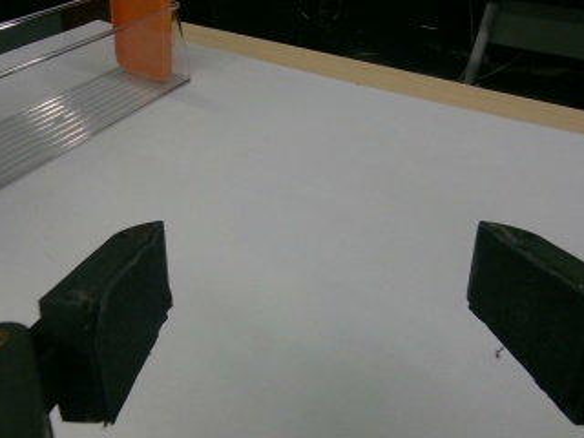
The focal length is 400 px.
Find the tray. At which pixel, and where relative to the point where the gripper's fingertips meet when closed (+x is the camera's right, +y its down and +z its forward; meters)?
(35,119), offset (-0.230, -0.093, 0.227)

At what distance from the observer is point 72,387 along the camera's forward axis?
66 millimetres

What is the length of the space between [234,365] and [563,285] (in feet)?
0.49

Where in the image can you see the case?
(145, 37)

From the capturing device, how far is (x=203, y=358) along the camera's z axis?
19.1 cm

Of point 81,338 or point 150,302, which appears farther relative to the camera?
point 150,302

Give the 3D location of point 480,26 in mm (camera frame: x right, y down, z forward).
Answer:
(666, -680, 1402)

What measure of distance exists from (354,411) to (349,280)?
71 millimetres

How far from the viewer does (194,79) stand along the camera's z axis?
0.41 metres

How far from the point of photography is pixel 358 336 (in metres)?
0.20

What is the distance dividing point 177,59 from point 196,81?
0.03 metres

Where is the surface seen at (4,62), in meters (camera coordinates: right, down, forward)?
(-0.244, -0.132, 0.329)

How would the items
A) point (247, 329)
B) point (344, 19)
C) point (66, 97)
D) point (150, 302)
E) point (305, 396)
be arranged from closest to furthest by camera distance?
point (150, 302) → point (305, 396) → point (247, 329) → point (66, 97) → point (344, 19)

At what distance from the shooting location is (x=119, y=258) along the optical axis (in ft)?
0.25

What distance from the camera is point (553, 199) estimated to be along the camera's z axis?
26.5cm

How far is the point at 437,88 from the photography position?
1.388ft

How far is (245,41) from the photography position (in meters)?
0.53

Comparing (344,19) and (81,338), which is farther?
(344,19)

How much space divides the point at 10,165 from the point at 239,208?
0.19 meters
